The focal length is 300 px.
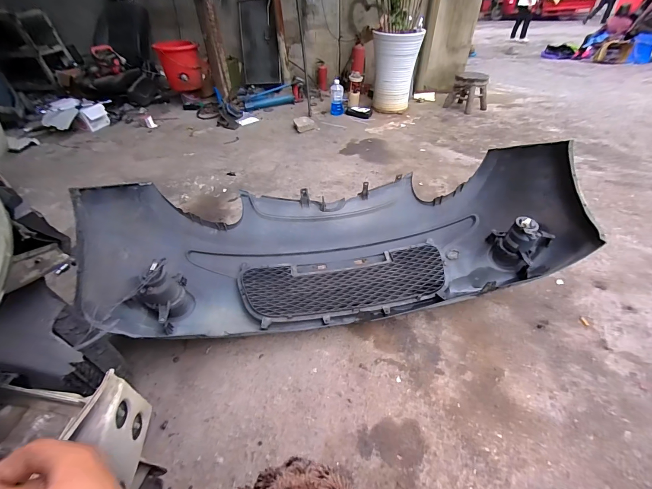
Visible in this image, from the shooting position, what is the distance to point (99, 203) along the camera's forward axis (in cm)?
90.2

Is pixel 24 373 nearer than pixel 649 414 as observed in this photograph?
Yes

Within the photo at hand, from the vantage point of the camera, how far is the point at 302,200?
4.309ft

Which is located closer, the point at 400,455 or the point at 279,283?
the point at 400,455

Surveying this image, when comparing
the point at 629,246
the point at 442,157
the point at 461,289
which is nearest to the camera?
the point at 461,289

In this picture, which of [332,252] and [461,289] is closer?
[461,289]

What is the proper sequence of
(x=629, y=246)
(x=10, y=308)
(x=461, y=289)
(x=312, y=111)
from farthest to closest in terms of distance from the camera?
(x=312, y=111)
(x=629, y=246)
(x=461, y=289)
(x=10, y=308)

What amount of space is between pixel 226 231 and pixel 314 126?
1570 mm

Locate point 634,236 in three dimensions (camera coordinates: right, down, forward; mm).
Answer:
(1364, -38, 1334)

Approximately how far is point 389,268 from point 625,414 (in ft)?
2.490

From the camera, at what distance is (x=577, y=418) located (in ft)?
2.633

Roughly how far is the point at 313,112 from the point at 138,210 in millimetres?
2034

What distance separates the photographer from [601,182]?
1683 millimetres

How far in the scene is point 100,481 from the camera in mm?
214

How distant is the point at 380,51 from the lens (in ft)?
7.917

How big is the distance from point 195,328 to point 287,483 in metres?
0.856

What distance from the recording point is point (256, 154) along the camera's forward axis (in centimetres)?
219.2

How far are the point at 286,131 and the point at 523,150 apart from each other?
179.6cm

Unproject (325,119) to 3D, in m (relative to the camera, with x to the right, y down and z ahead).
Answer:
(-0.008, -1.076, 2.594)

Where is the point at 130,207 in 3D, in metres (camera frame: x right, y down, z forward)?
(-0.656, -0.124, 1.014)

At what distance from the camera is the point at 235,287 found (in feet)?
3.751

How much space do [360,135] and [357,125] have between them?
0.261 m

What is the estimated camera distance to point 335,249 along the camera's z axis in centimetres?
130.6
